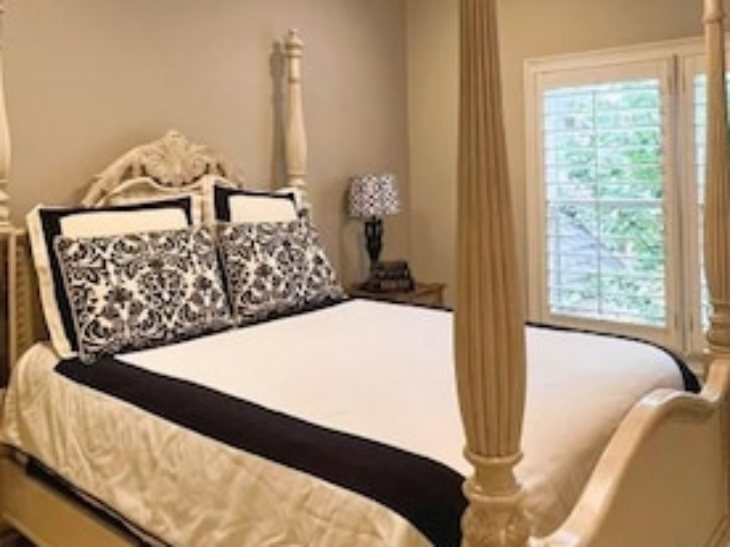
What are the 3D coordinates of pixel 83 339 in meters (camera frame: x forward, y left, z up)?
(2.50, 0.95, -0.20)

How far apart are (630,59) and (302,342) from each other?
91.9 inches

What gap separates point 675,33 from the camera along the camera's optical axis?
3.39m

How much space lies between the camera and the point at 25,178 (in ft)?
9.47

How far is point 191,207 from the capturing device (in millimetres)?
3162

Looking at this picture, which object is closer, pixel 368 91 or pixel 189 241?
pixel 189 241

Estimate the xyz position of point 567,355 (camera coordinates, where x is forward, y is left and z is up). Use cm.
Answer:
(231, -65, -24)

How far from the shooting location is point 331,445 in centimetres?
169

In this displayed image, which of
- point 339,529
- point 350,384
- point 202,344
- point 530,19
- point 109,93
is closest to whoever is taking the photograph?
point 339,529

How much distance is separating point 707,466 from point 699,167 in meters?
1.70

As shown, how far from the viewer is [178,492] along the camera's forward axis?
1964mm

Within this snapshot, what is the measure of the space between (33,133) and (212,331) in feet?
3.66

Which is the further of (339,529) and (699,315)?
(699,315)

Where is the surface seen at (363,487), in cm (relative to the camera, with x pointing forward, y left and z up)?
(155, 0, -42)

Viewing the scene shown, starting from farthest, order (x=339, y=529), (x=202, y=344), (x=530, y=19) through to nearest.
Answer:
(x=530, y=19)
(x=202, y=344)
(x=339, y=529)

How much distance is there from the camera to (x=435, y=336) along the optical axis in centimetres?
265

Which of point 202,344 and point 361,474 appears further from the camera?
point 202,344

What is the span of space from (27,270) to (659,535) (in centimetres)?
230

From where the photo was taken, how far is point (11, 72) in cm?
278

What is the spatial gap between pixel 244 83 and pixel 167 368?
183 cm

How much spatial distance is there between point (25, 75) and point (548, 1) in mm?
2763

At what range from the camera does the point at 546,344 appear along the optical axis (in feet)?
8.02

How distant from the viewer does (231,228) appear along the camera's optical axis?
9.99ft
